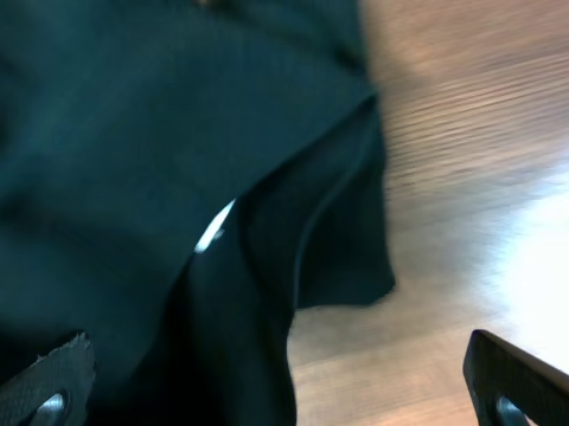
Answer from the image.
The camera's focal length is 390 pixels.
So how far away from us is the spot at pixel column 306, row 140 in this picture? [cm] Write numbers in words. Answer: Nineteen centimetres
What distance is the spot at pixel column 56, row 317 from the camera at? [cm] Write numbers in words. Answer: Twenty centimetres
If I'm looking through this camera, how far away is the spot at pixel column 292, row 207? [cm] Write numbers in words. Answer: Twenty centimetres
Checking: how far is the spot at pixel column 266, row 238 from my camera right now? [cm] Write numbers in words. Answer: Twenty centimetres
How far is the spot at pixel column 481, row 79 from me, looking through this camera? [cm] Write numbers in words. Answer: Nineteen centimetres
Camera-to-spot at pixel column 218, row 234 range? [cm] Write numbers in words. Answer: Twenty centimetres
Let me know the depth of the spot at pixel column 385, row 141. [cm] Write numbers in words. Answer: Nineteen centimetres
